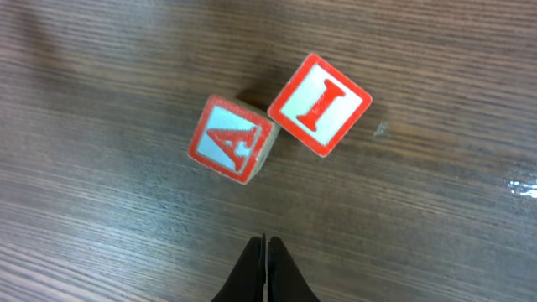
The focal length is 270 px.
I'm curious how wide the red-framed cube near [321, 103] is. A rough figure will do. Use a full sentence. Measured across, the red-framed cube near [321, 103] comes to 3 cm.
